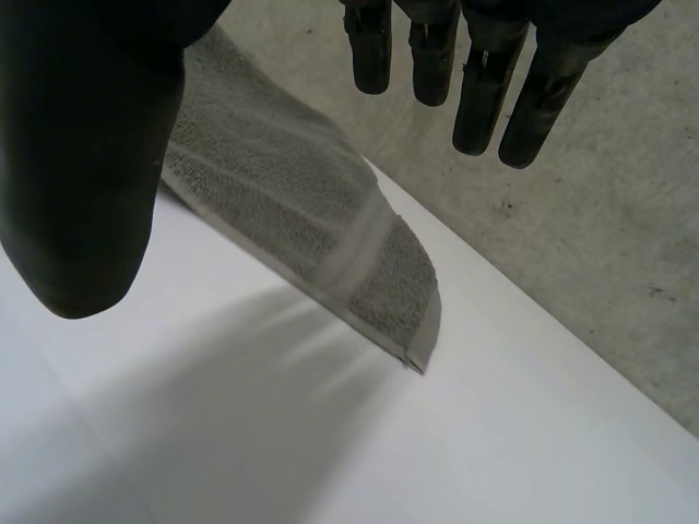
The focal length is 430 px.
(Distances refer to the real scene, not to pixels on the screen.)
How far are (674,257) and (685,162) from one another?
0.11m

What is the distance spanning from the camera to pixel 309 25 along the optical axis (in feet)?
2.26

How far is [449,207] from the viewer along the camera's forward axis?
62.8 centimetres

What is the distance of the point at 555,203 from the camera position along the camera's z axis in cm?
55.8

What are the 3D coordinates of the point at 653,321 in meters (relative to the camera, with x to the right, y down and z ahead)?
(0.380, 0.078, 0.526)

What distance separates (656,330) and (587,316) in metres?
0.08

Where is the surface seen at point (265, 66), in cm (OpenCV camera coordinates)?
(-13.8, -33.3, 74.1)

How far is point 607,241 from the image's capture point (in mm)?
536

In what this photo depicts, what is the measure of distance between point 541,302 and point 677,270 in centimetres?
15.7

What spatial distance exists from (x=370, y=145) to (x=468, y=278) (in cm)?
26.9

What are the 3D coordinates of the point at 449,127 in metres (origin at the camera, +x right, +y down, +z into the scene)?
(0.147, -0.186, 0.609)

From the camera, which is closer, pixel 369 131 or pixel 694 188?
pixel 694 188

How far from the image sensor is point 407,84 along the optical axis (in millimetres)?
627

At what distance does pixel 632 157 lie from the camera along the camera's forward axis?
50.9cm

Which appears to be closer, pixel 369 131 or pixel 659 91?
pixel 659 91

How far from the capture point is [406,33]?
2.018 feet

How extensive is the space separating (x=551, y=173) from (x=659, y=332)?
0.777 ft

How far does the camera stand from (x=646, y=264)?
520 millimetres

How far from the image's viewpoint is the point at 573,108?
0.53 m

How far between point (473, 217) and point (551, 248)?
11.0cm
